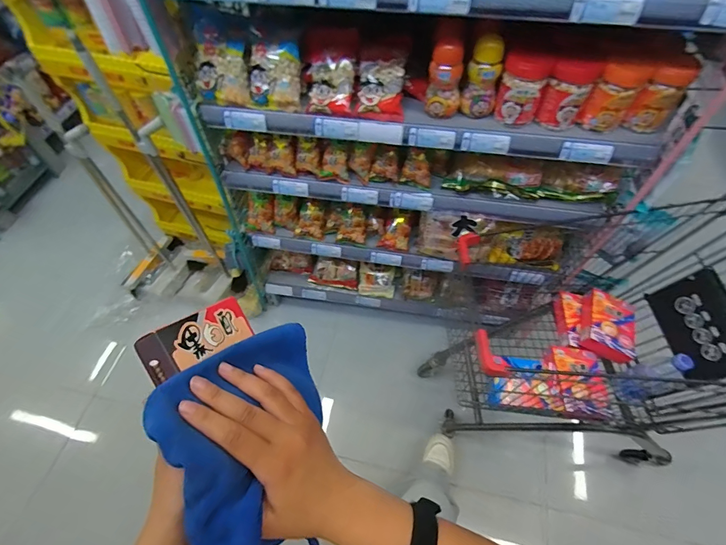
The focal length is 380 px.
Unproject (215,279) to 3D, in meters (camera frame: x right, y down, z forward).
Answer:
(-0.634, 0.031, 1.637)

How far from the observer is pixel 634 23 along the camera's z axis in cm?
57.3

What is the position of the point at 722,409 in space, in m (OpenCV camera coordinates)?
(0.769, 0.293, 0.816)

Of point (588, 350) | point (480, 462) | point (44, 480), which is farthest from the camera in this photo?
point (44, 480)

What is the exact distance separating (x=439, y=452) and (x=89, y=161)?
4.694 ft

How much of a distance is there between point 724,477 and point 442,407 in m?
0.881

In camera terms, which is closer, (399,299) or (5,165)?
(399,299)

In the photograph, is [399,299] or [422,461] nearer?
[422,461]

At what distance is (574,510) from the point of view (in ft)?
4.375

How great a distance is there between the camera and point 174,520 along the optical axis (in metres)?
0.281

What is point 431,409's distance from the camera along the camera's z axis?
1.381 m

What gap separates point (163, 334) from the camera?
29.5 cm

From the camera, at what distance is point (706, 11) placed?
55.2 centimetres

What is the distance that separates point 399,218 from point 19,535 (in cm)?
173.0

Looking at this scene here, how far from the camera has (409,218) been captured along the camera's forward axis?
3.797 ft

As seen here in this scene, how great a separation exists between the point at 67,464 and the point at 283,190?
1.414 meters

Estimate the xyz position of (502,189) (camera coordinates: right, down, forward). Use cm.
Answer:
(33.4, -20.0, 91.6)

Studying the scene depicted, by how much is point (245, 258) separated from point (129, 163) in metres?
0.727

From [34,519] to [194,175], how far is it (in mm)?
1407

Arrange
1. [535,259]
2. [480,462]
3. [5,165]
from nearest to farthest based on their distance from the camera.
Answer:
[535,259], [480,462], [5,165]

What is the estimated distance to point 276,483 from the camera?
0.911 ft

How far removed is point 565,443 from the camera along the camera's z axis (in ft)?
4.506

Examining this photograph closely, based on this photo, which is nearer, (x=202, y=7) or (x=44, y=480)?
(x=202, y=7)
